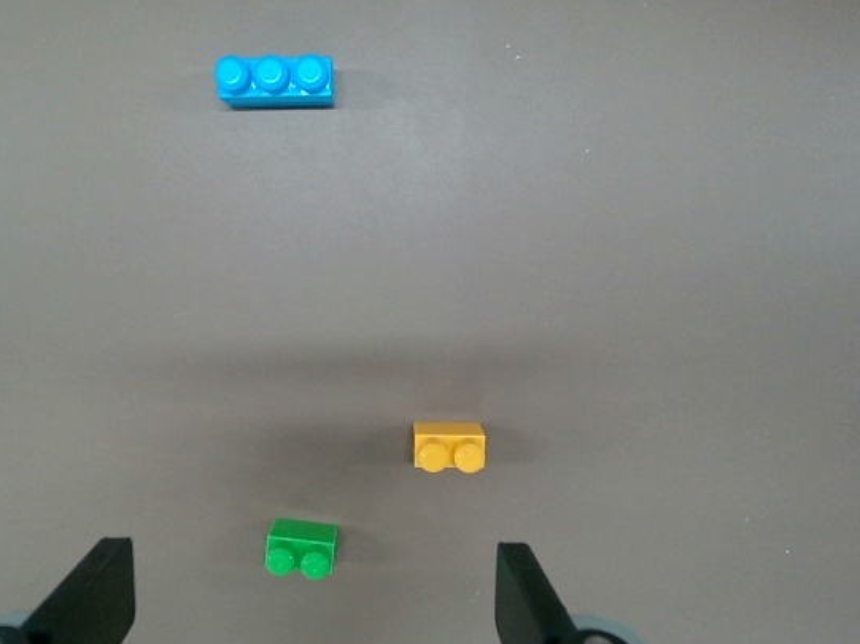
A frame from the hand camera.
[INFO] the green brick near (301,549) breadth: 64 millimetres
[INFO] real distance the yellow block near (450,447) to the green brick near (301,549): 166 millimetres
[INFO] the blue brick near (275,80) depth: 492 millimetres
